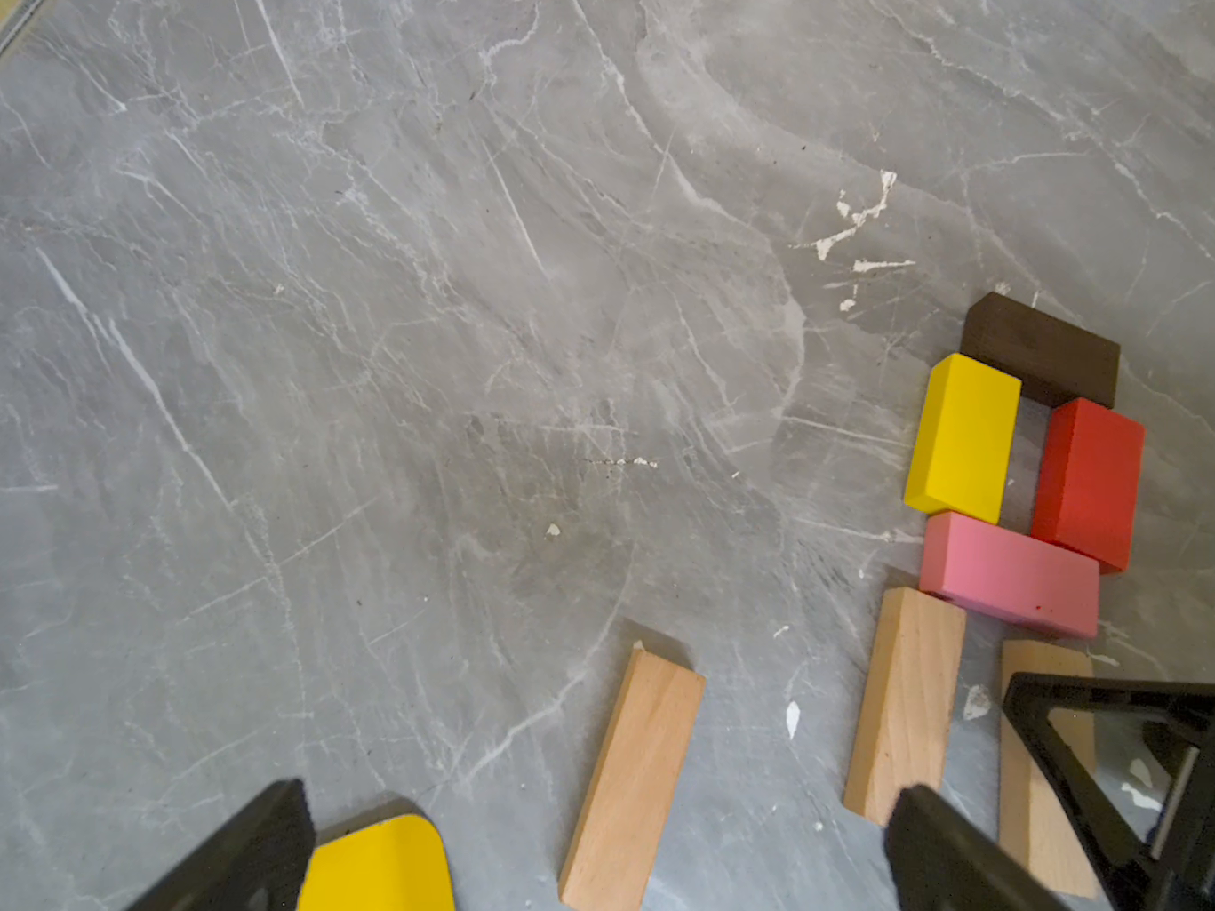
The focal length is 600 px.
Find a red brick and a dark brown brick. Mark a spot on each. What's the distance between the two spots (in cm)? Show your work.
Red brick: pixel (1086, 483), depth ≈ 23.5 cm
Dark brown brick: pixel (1043, 348), depth ≈ 24.8 cm
Difference across the image ≈ 5.3 cm
Depth difference = 24.8 - 23.5 = 1.3 cm
Total distance = √(difference across the image² + depth difference²) = √(5.3² + 1.3²) = 5.5 cm
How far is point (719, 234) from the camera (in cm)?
26.0
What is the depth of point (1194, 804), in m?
0.14
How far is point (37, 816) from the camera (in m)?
0.18
